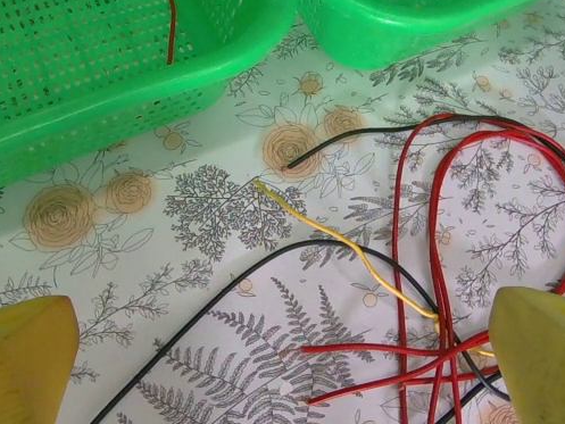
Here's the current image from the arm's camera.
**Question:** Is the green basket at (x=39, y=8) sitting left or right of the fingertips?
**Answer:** left

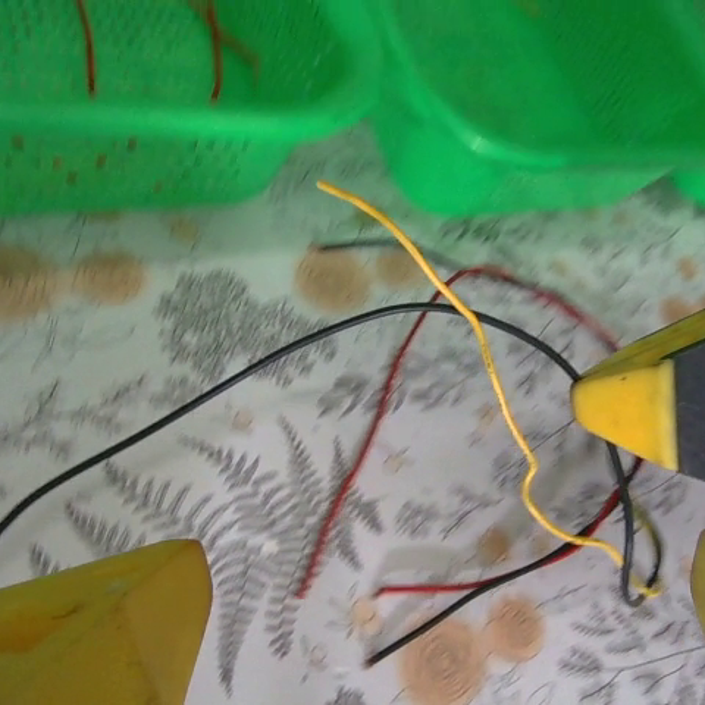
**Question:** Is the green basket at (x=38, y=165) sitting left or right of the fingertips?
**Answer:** left

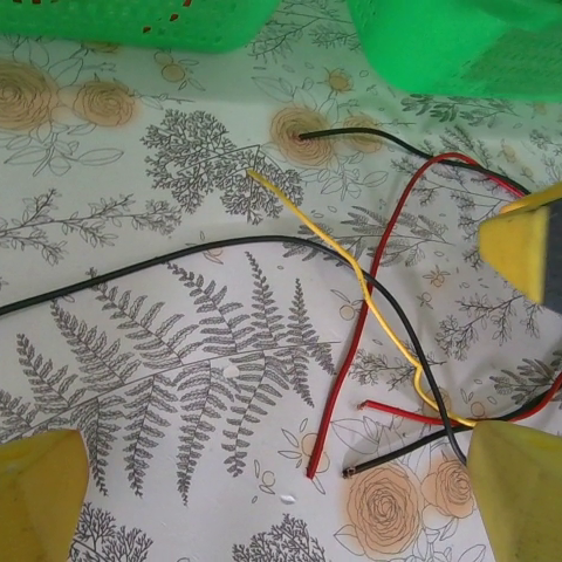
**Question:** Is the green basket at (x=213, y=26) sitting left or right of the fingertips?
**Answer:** left

